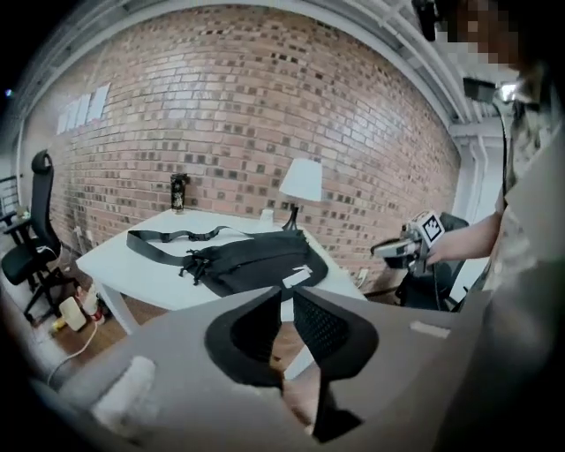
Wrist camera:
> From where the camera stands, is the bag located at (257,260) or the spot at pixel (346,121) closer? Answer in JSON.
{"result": "bag located at (257,260)"}
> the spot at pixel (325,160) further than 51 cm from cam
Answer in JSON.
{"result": true}
